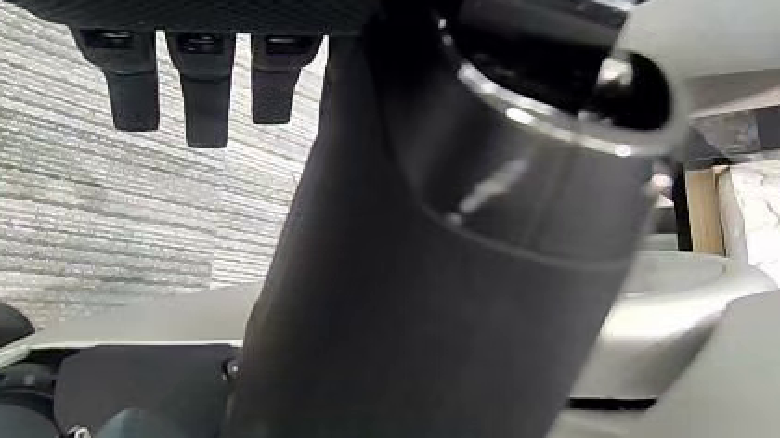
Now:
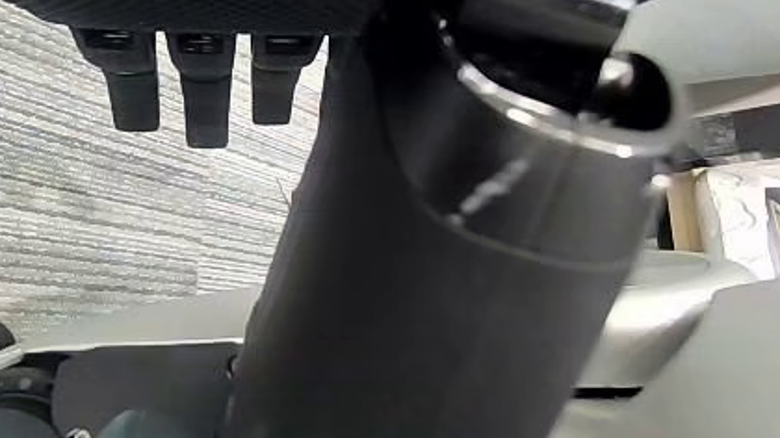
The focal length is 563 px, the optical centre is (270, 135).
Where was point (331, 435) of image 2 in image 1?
moved
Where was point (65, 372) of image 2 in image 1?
[68, 369]
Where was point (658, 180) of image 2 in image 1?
on the gripper
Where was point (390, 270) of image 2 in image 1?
on the gripper
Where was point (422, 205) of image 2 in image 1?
on the gripper
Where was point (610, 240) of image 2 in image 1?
on the gripper
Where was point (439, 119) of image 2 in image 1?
on the gripper
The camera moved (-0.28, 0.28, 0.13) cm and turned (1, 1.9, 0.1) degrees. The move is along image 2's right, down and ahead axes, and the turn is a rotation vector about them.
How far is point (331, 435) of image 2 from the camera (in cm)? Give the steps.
Match in image 1: it moved, so can't triangulate
Depth by eye: about 7.9 cm
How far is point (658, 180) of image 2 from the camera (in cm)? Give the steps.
Match in image 1: it moves with the camera, so can't triangulate
Depth by eye: about 6.6 cm
